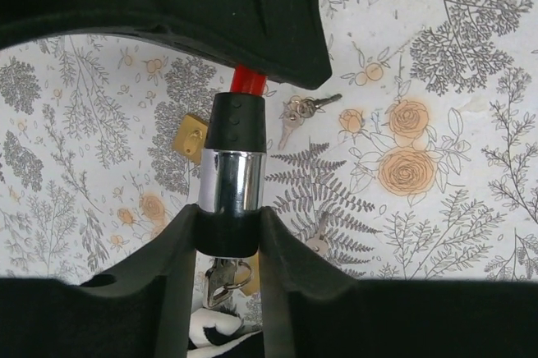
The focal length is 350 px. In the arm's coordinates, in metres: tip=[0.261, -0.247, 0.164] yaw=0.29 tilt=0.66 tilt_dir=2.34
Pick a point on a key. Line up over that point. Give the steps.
Key: at (310, 105)
Where the gripper would land: (229, 210)
Gap right in the image ~ 0.011 m
Gap up in the image ~ 0.027 m
Image right, in the arm's axes = (cos(yaw), sin(yaw)) = (cos(0.29), sin(0.29)) = (0.958, 0.286)
Image up, in the arm's axes = (-sin(yaw), cos(yaw)) = (-0.286, 0.958)
Move = gap right * image right + gap up * image up = 0.011 * (0.958, 0.286) + 0.027 * (-0.286, 0.958) = (0.003, 0.029) m
New position = tip + move = (0.261, -0.247) + (0.003, 0.029) = (0.264, -0.218) m
Length of the move = sqrt(0.003**2 + 0.029**2) = 0.029 m
Lined up to begin with (within 0.02 m)? 0.029 >= 0.02, so no
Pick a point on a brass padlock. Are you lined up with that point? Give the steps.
Brass padlock: at (190, 138)
Where the gripper would land: (229, 210)
Gap right in the image ~ -0.089 m
Gap up in the image ~ -0.006 m, after correcting for the viewing angle (in raw pixels, the point is above the landing spot)
Image right, in the arm's axes = (cos(yaw), sin(yaw)) = (cos(0.29), sin(0.29)) = (0.958, 0.286)
Image up, in the arm's axes = (-sin(yaw), cos(yaw)) = (-0.286, 0.958)
Move = gap right * image right + gap up * image up = -0.089 * (0.958, 0.286) + (-0.006) * (-0.286, 0.958) = (-0.084, -0.031) m
New position = tip + move = (0.261, -0.247) + (-0.084, -0.031) = (0.177, -0.278) m
Length of the move = sqrt((-0.084)**2 + (-0.031)**2) = 0.090 m
Lined up (within 0.02 m)? 0.090 >= 0.02, so no
